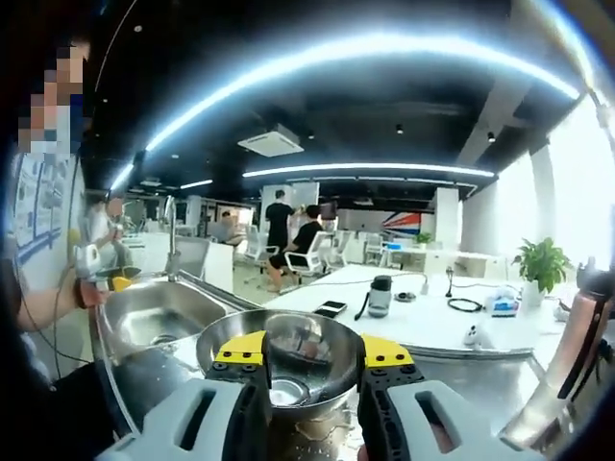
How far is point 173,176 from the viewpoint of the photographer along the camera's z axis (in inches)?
189.33

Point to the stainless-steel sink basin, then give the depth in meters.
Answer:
(154, 322), 0.493 meters

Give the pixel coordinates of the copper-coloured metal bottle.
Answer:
(577, 355)

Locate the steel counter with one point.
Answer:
[480, 384]

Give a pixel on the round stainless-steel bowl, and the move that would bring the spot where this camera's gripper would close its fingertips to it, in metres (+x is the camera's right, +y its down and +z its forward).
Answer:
[288,370], offset (-0.053, 0.135, 0.115)

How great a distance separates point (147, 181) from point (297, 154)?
480.3 cm

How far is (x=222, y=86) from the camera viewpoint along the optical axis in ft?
6.15

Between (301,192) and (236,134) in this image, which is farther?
(301,192)

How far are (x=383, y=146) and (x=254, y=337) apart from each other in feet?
13.16

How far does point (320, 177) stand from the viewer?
4.96 meters

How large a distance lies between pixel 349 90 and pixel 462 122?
181.5 centimetres

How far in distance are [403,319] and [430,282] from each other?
0.62 m

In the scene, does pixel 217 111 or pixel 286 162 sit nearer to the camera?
pixel 217 111

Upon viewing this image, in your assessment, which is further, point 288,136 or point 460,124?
point 288,136

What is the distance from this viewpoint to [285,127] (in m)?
3.03

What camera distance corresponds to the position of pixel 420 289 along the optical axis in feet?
2.99

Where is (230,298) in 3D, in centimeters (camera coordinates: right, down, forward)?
(-25.5, 18.0, 53.4)

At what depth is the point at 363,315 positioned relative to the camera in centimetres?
60.8

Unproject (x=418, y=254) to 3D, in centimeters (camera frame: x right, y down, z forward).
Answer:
(198.6, 37.0, 367.4)

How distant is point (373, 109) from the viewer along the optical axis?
239.7 cm

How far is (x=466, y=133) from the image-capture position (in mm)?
2391
